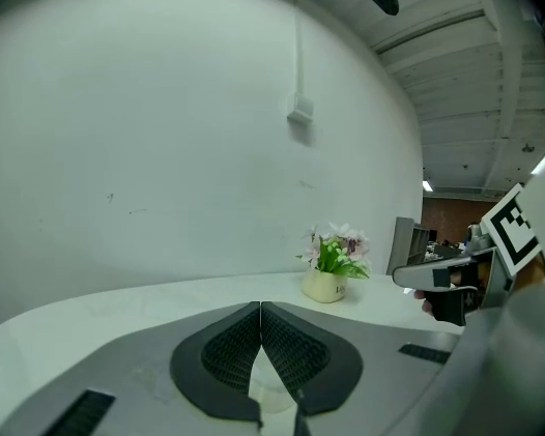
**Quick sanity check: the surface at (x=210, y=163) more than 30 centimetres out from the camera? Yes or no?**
Yes.

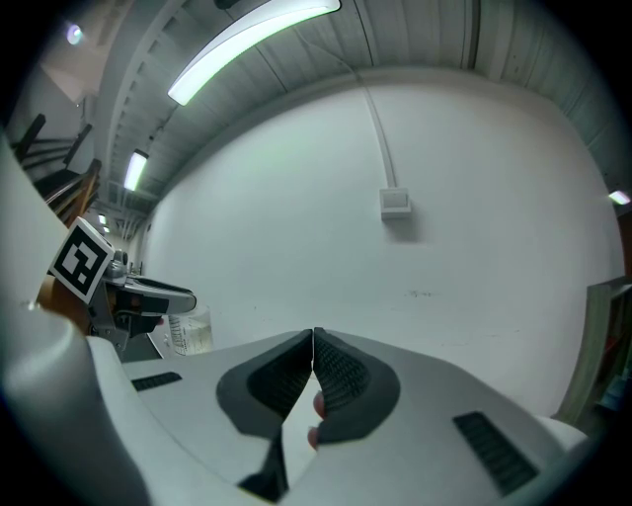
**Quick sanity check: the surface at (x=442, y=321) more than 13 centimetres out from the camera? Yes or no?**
Yes.

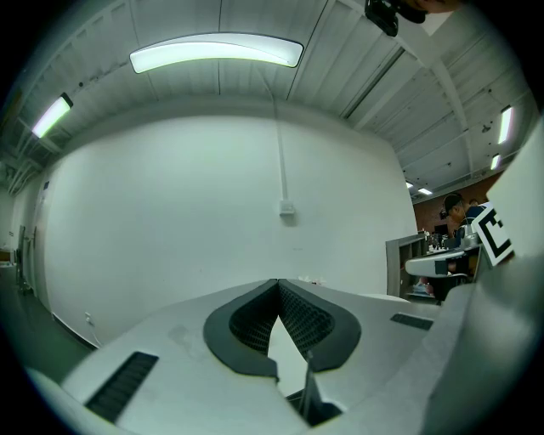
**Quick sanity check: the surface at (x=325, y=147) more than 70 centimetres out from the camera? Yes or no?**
Yes.

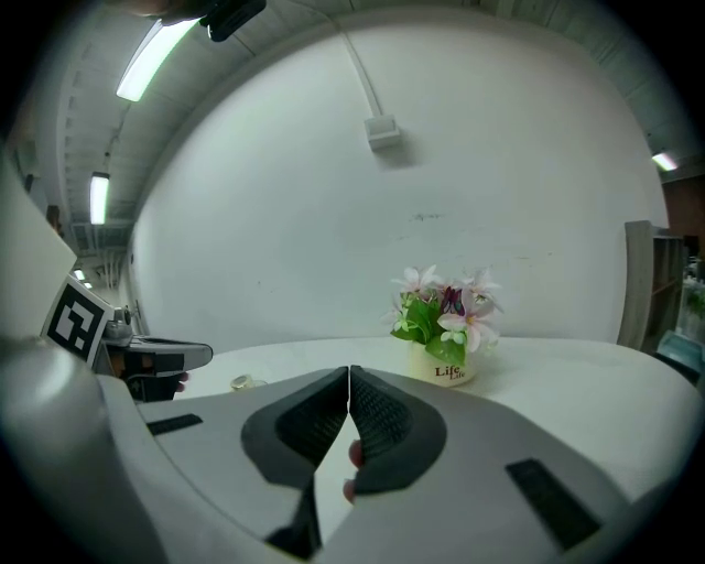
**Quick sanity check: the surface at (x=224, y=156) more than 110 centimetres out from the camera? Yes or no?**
No.

